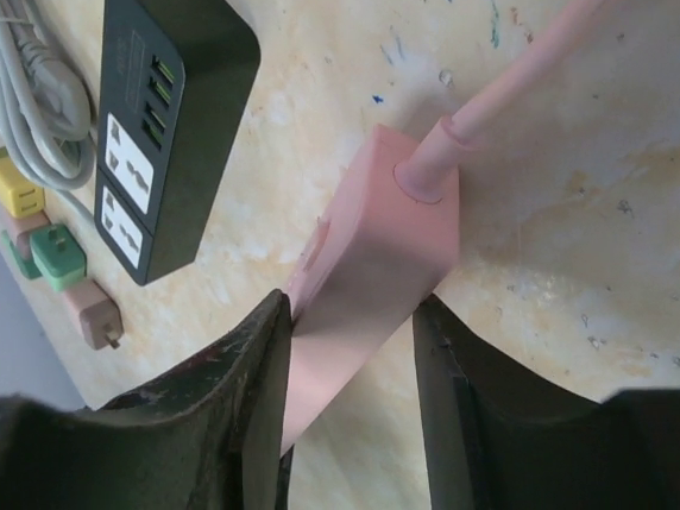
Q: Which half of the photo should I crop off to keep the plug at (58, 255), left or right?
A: Right.
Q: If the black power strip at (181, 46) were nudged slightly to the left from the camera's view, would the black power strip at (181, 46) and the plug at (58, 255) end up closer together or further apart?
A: Closer together.
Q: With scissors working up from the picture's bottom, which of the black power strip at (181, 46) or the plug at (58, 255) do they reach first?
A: The plug.
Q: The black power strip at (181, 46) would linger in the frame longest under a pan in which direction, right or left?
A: Left.
